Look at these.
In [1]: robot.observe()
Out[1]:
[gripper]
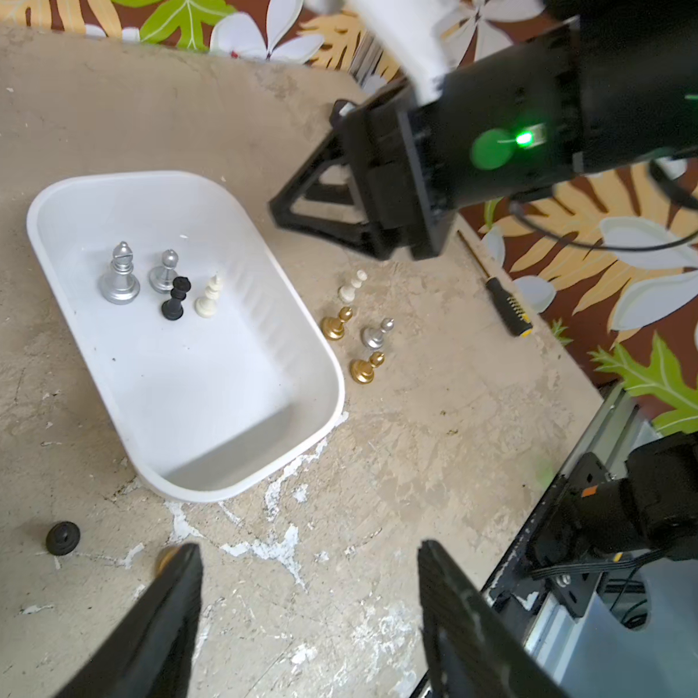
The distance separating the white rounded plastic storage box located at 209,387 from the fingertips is 24.6 cm.
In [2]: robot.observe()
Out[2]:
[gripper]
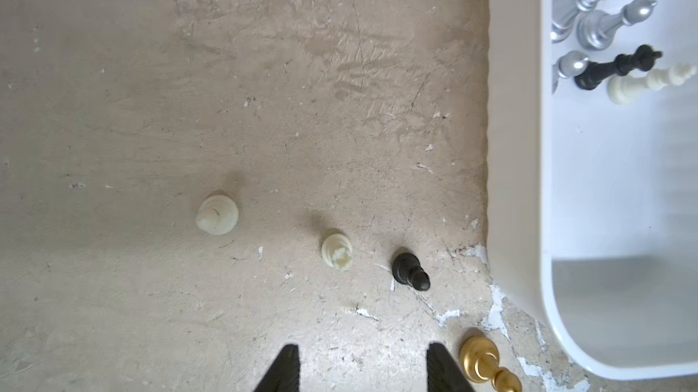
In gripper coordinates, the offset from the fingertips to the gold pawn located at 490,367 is 7.2 cm right, 9.1 cm down and 6.2 cm forward.
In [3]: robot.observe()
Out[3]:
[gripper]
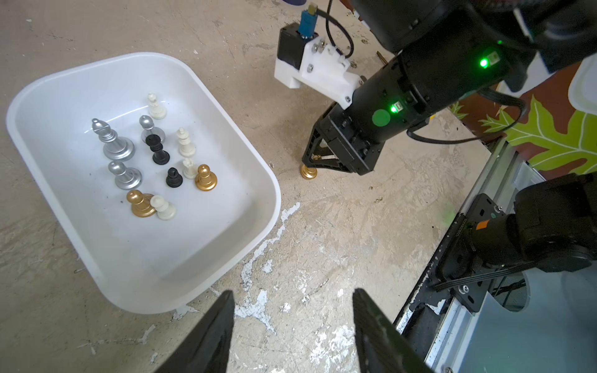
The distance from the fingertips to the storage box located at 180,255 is 18.6 cm.
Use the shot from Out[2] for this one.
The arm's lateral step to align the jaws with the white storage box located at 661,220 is 21.0 cm right.
